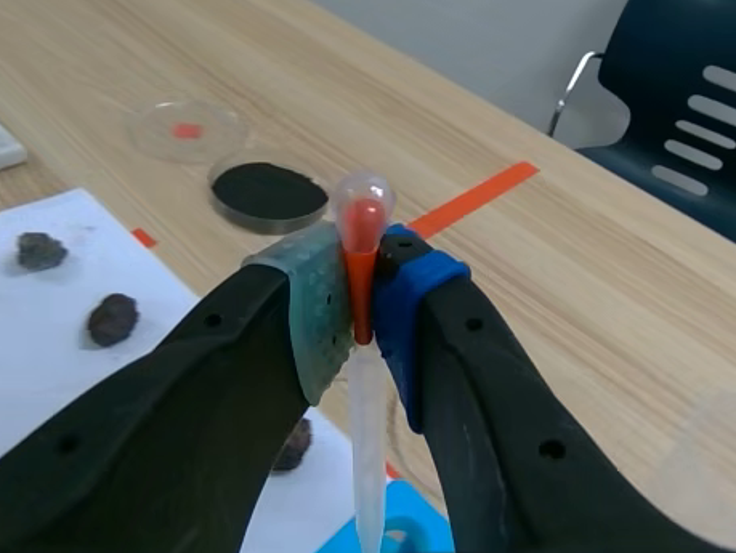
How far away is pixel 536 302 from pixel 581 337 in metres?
0.039

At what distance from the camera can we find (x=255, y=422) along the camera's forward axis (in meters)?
0.093

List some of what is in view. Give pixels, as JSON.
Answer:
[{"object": "clear plastic dropper", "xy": [363, 448]}]

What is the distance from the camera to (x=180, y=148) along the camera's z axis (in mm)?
496

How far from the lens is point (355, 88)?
2.016 feet

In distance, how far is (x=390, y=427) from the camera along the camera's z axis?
34.5 centimetres

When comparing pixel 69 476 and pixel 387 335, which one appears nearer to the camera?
pixel 69 476

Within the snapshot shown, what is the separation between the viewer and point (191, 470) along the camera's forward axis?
0.258 ft

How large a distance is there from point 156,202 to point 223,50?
0.812ft

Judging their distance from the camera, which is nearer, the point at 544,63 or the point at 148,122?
the point at 148,122

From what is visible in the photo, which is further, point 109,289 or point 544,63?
point 544,63

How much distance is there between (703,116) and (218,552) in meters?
1.187

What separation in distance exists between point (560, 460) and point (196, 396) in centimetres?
4.3

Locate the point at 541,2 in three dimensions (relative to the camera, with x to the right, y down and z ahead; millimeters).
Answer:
(316, -501, 1093)

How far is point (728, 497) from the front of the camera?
345 millimetres

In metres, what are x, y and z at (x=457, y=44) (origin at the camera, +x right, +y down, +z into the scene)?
(0.176, -0.456, 1.195)

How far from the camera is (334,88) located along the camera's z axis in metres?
0.607

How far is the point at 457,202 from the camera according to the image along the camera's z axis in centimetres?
50.3
